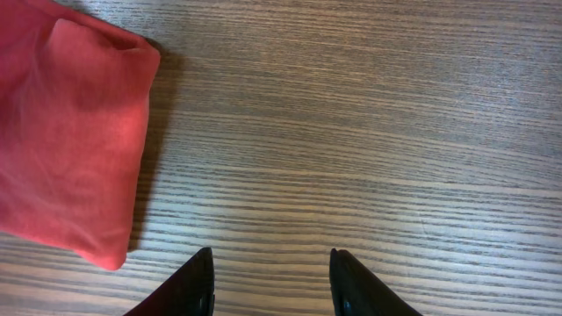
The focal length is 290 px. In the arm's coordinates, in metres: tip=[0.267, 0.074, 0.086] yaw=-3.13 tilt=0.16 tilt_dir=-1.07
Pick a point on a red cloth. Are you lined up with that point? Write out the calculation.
Red cloth: pixel (79, 66)
Where the gripper would land: (290, 168)
Error right in the image ≈ -0.107 m
Error up in the image ≈ 0.063 m
Image right, in the arm's axes = (cos(yaw), sin(yaw)) = (cos(-3.13), sin(-3.13)) = (-1.000, -0.012)
Image up, in the arm's axes = (-sin(yaw), cos(yaw)) = (0.012, -1.000)
Move = error right × image right + error up × image up = -0.107 × (-1.000, -0.012) + 0.063 × (0.012, -1.000) = (0.108, -0.062) m
New position = tip + move = (0.267, 0.074) + (0.108, -0.062) = (0.375, 0.012) m
Distance to move = √(0.108² + (-0.062)²) = 0.125 m
Lined up (within 0.02 m)? 0.125 ≥ 0.02, so no
